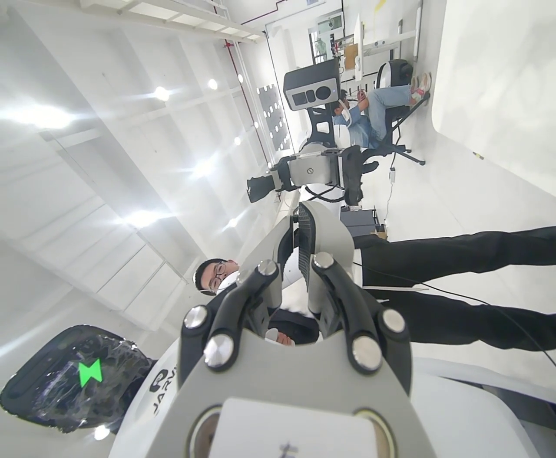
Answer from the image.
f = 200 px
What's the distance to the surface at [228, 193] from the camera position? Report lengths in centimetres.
It's 438.1 centimetres away.
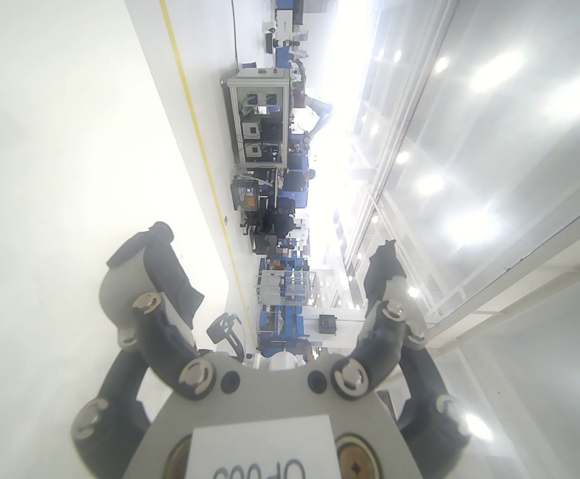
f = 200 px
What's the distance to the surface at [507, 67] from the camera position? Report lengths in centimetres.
It's 322.7 centimetres away.
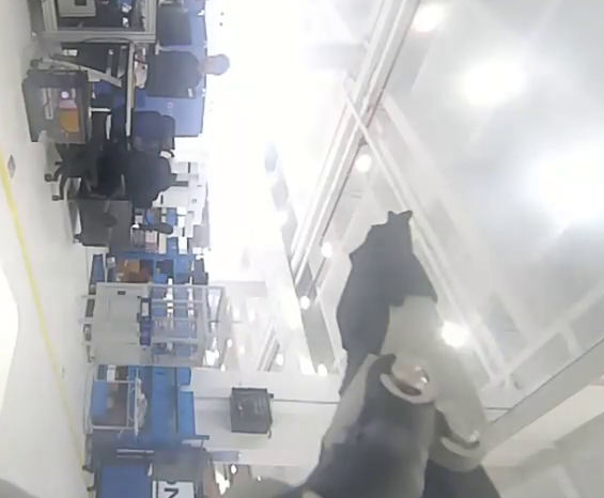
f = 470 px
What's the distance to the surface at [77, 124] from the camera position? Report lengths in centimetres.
It's 311.8 centimetres away.
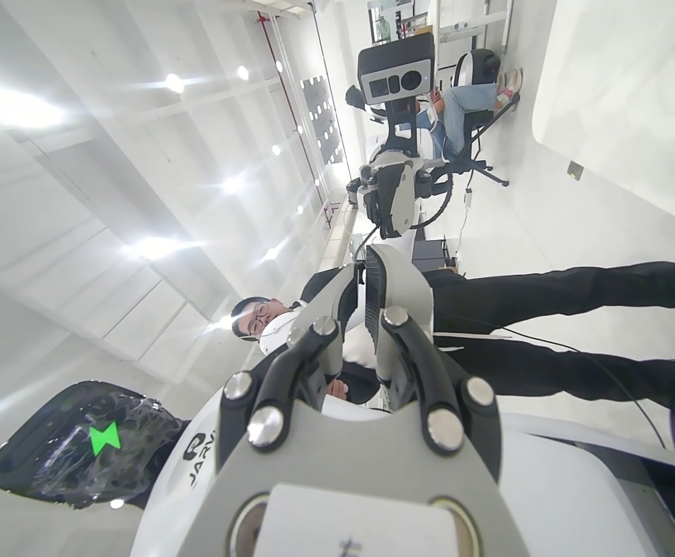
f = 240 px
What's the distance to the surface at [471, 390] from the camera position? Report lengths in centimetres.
It's 6.7 centimetres away.
